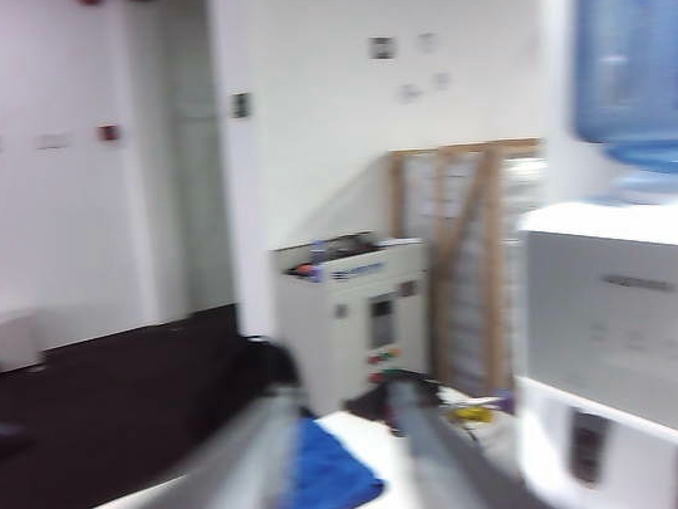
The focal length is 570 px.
1. What is the distance between the camera and the dispenser seen at (630,337)? (in cm) Round it. Write numbers in words.
Forty-eight centimetres.
2. Give me the range from the camera to the spot at (411,229). (in cm) Round it. Write numbers in words.
Two hundred seventy-one centimetres.
3. Say the depth of the spot at (124,215). (in cm) Round it. Write numbers in words.
Four hundred fourteen centimetres.
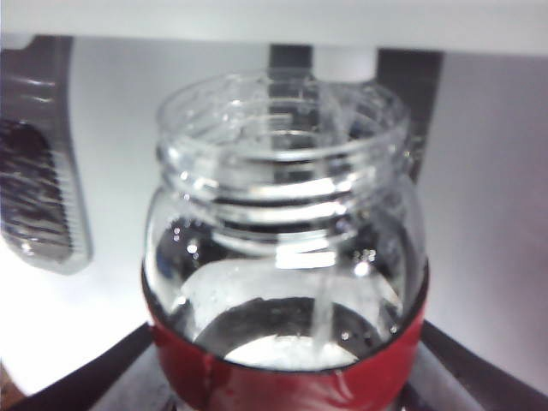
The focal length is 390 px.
4. What is the distance between the camera and the spot at (485,330)? (in cm) Round it. Write numbers in words.
Twelve centimetres.
5. Give me the range from the camera to the spot at (56,245). (in cm) Round it. Write numbers in words.
Fourteen centimetres.
6. Say the depth of the spot at (85,159). (in cm) Round it. Write numbers in words.
Thirteen centimetres.
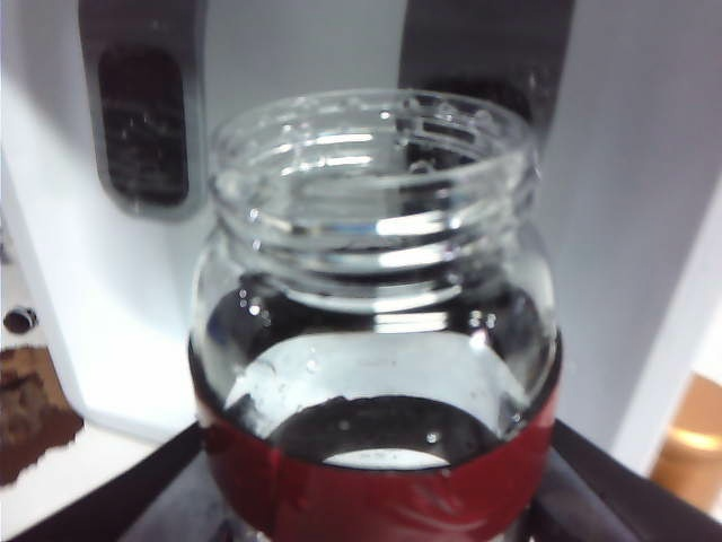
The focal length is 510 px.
7. What is the distance between the camera and the spot at (263,57)? (in cm) Round it. Write numbers in words.
Sixteen centimetres.
8. Give me the range from the camera to the spot at (596,395). (in cm) Round it. Write numbers in words.
Eighteen centimetres.
9. Say the depth of the spot at (653,262). (in cm) Round it. Write numbers in words.
Fifteen centimetres.
